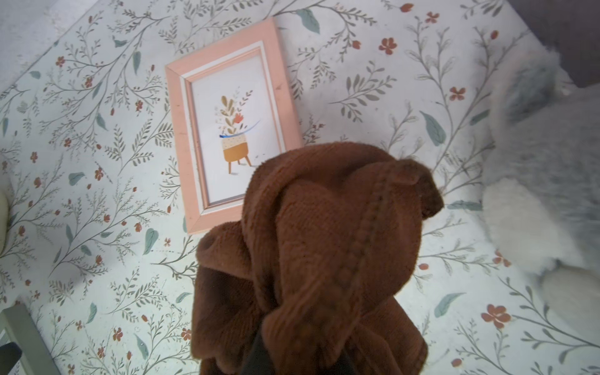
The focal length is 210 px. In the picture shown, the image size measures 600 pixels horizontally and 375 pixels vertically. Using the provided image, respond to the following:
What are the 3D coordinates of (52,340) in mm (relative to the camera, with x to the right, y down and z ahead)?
(-347, 208, 298)

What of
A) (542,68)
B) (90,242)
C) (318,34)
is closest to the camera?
(542,68)

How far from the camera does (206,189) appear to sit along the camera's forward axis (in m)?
0.241

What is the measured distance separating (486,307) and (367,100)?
0.666 ft

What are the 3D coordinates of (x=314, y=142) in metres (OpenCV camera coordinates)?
(0.020, -0.041, 0.226)

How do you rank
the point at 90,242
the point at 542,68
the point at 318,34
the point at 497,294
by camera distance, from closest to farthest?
the point at 542,68
the point at 497,294
the point at 318,34
the point at 90,242

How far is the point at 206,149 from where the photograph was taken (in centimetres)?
24.8

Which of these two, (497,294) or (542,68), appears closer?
(542,68)

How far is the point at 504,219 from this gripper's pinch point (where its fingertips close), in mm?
160

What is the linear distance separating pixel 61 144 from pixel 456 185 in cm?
52.7

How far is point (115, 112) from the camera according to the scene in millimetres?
298

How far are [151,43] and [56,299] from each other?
36.7cm

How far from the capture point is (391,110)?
0.685ft

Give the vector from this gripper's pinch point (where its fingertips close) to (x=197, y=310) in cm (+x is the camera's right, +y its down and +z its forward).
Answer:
(-4.7, 0.5, 0.3)

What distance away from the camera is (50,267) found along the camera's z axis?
30.9 centimetres

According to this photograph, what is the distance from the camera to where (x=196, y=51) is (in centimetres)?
27.2

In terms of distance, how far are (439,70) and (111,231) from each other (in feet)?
1.413

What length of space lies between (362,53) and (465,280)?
22.4 centimetres

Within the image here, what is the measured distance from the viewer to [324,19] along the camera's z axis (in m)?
0.232

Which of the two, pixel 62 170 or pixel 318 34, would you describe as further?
pixel 62 170

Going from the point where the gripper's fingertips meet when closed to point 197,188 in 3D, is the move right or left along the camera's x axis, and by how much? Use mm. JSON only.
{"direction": "left", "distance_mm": 112}

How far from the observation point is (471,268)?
0.605 ft

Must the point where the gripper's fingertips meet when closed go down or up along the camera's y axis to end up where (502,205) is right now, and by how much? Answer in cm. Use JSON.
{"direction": "up", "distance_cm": 3.6}

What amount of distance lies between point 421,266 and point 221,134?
243mm

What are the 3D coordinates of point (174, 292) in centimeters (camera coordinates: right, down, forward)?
(-15.0, 12.4, 25.7)

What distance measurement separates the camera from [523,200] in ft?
0.437
